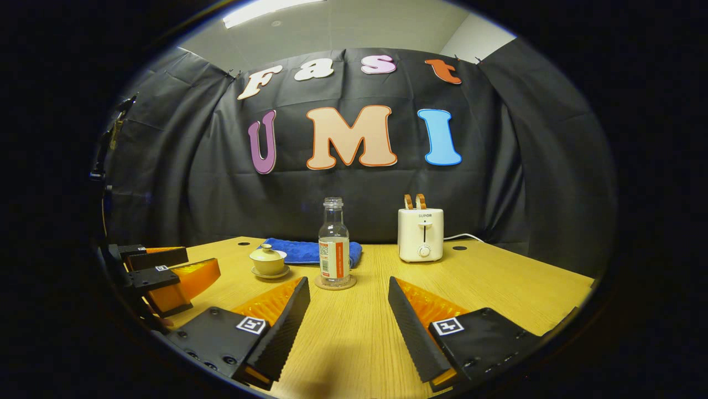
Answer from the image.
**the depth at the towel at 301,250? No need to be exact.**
49 centimetres

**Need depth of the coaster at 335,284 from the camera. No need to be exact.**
32 centimetres

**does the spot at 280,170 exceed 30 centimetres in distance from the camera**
yes

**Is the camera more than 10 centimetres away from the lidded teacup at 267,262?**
yes

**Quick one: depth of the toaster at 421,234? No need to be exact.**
43 centimetres

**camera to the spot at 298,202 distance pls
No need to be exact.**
70 centimetres

